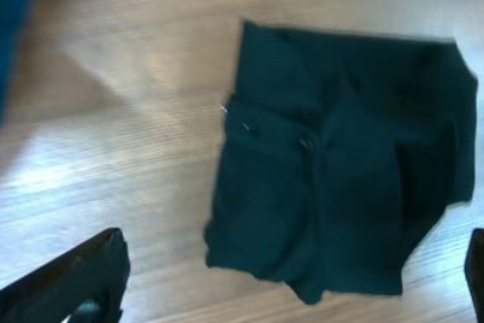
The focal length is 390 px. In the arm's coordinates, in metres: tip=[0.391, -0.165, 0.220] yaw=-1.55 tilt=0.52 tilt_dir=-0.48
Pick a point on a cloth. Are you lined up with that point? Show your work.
Cloth: pixel (346, 160)
Where the gripper would land: (226, 153)
Gap right in the picture ≈ 0.078 m
Gap up in the picture ≈ -0.002 m
Picture right, in the arm's axes = (cos(yaw), sin(yaw)) = (cos(-1.55), sin(-1.55)) = (0.021, -1.000)
Picture up, in the arm's axes = (-sin(yaw), cos(yaw)) = (1.000, 0.021)
Move = gap right · picture right + gap up · picture up = 0.078 · (0.021, -1.000) + (-0.002) · (1.000, 0.021) = (0.000, -0.078) m
Target = tip + move = (0.391, -0.165) + (0.000, -0.078) = (0.391, -0.243) m
Distance to move = √(0.000² + (-0.078)²) = 0.078 m
Lined up (within 0.02 m)? 0.078 ≥ 0.02, so no
